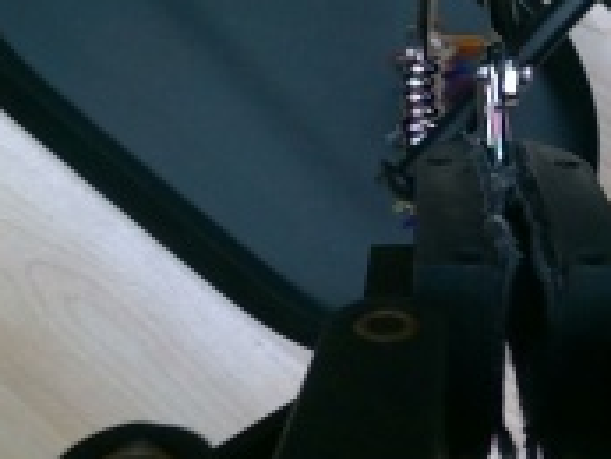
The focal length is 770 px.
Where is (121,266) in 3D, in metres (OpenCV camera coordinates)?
(-0.072, 0.014, 0.330)

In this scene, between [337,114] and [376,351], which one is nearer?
[376,351]

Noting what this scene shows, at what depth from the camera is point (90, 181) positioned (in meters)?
0.327

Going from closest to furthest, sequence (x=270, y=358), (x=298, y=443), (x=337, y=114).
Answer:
1. (x=298, y=443)
2. (x=337, y=114)
3. (x=270, y=358)

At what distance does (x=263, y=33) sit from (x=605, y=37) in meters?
0.132

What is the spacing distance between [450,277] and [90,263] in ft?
0.897

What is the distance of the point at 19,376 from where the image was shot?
346 millimetres

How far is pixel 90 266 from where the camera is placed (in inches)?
13.12

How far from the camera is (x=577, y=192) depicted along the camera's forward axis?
0.304ft

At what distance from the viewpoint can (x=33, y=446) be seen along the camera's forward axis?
349 mm

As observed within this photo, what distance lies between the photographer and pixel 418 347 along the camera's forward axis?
2.78 inches

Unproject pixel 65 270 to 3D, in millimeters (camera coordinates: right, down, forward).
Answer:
(-96, 16, 336)

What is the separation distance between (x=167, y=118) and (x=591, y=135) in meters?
0.166

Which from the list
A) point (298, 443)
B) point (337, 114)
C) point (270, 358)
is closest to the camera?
point (298, 443)

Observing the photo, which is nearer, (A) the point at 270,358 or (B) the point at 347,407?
(B) the point at 347,407

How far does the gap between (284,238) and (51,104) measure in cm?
10.9

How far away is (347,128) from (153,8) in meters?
0.091

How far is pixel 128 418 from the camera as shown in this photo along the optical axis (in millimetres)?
337

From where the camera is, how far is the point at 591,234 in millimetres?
81

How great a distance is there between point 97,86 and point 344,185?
0.107 meters

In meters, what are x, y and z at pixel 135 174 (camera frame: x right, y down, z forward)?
(-0.066, -0.023, 0.322)

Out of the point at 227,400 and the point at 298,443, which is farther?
the point at 227,400

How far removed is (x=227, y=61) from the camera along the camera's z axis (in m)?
0.308
